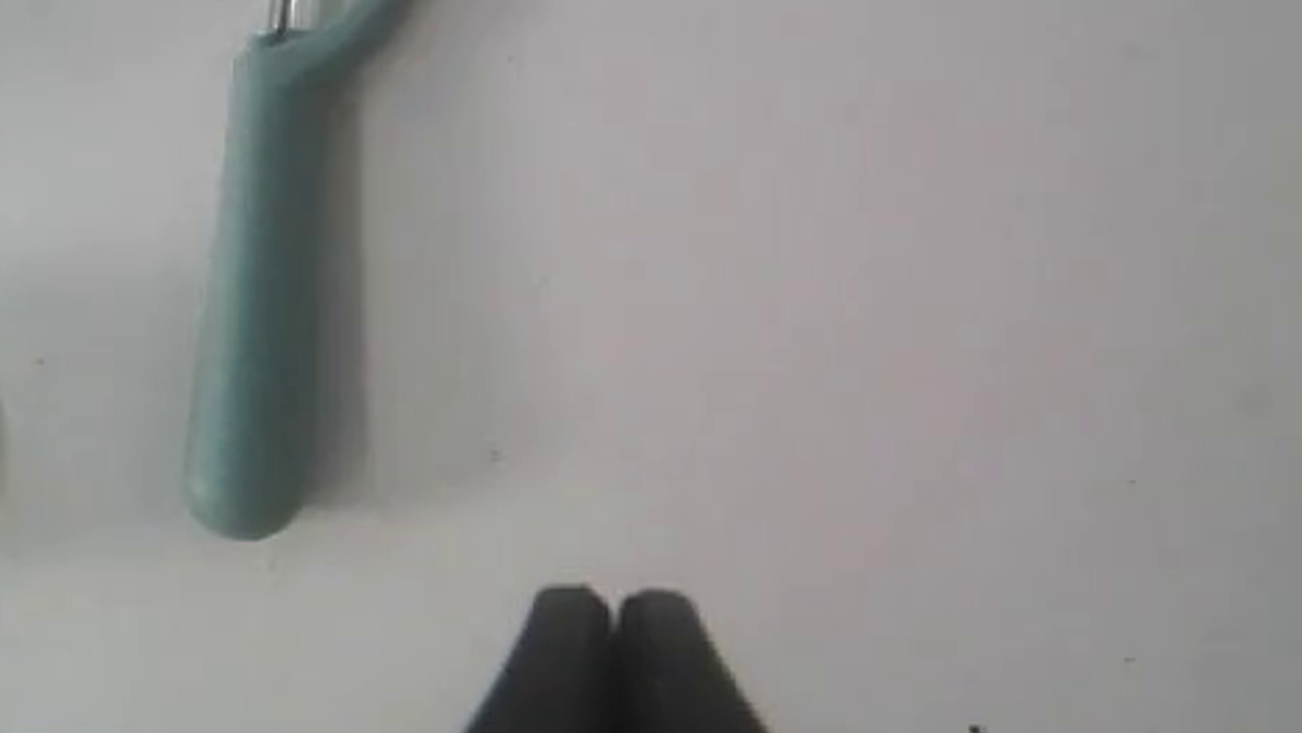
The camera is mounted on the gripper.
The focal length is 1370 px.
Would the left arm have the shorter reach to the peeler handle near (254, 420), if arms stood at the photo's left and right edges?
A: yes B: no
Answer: A
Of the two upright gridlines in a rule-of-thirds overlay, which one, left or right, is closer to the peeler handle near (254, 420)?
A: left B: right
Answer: A
